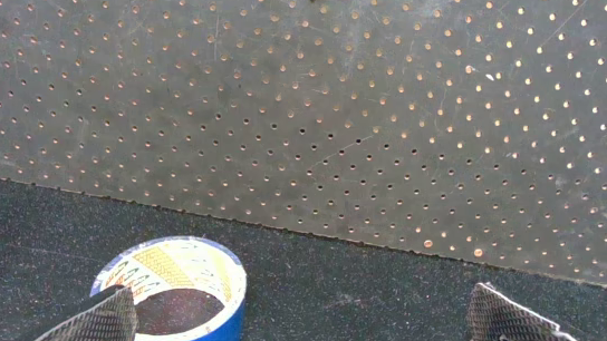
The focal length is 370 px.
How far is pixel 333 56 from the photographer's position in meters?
0.32

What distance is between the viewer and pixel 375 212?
1.214 feet

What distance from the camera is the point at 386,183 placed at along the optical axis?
0.36 m

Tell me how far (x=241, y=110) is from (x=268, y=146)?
1.66 inches

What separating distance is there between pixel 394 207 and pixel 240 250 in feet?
0.51

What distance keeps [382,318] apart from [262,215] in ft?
0.52

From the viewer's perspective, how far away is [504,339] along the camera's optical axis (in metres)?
0.08

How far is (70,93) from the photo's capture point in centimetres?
34.7

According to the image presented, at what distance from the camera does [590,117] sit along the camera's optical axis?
1.043ft

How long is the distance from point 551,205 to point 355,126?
209 millimetres

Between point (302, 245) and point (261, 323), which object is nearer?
point (261, 323)

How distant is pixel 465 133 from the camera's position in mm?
331

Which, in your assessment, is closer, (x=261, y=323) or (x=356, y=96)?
(x=261, y=323)

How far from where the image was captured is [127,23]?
321 millimetres

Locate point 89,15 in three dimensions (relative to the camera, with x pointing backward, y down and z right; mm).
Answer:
(-320, -136, -187)

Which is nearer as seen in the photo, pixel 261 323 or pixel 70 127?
pixel 261 323

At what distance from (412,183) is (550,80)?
0.472 ft

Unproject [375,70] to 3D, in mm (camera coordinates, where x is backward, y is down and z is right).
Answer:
(-317, -86, 62)

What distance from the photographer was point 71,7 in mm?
319

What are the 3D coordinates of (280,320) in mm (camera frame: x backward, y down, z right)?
(-273, 113, -17)

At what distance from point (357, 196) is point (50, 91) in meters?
0.31
